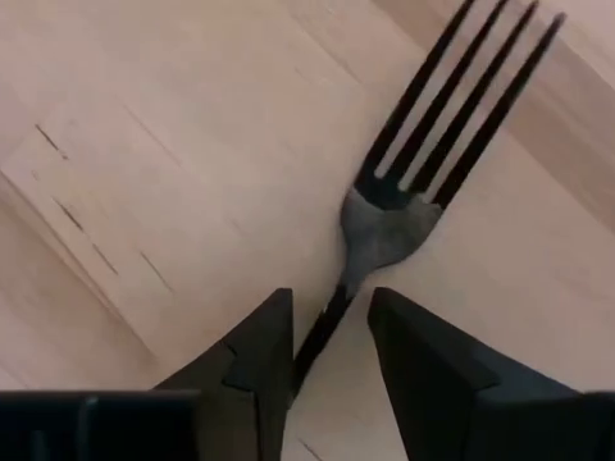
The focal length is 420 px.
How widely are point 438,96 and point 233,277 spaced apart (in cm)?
6.7

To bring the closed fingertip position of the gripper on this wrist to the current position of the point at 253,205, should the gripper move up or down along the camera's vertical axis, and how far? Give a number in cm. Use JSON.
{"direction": "up", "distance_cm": 2.5}

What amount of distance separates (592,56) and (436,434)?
9.6 centimetres

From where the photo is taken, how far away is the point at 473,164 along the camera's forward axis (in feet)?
0.332

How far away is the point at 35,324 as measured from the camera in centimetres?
10.3

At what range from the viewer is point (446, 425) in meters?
0.069

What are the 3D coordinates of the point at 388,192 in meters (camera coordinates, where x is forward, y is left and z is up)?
(0.101, -0.020, 0.009)

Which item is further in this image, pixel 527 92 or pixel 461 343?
pixel 527 92

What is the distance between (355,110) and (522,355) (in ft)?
0.236

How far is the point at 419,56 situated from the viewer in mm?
102

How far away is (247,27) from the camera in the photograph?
4.08 inches

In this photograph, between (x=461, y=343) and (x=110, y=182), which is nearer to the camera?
(x=461, y=343)

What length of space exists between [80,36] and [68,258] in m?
0.057

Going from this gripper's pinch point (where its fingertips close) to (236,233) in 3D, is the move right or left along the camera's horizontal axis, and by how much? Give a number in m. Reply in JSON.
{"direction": "left", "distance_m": 0.027}

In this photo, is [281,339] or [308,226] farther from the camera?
[308,226]

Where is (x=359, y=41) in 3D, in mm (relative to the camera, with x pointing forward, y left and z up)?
(103, -13, 47)

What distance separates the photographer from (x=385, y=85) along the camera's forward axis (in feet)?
0.336

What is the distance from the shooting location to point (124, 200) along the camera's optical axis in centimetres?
10.3

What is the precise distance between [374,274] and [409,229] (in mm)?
14

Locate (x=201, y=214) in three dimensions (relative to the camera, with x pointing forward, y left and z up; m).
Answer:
(0.103, 0.026, 0.004)

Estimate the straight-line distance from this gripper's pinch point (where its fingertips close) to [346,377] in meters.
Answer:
0.019

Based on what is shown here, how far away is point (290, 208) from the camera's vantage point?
0.102 meters

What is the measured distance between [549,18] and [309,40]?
2.32 inches

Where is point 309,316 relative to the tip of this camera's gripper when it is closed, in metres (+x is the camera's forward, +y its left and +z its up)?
(-0.008, 0.009, -0.002)

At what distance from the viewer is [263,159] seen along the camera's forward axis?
4.04 inches
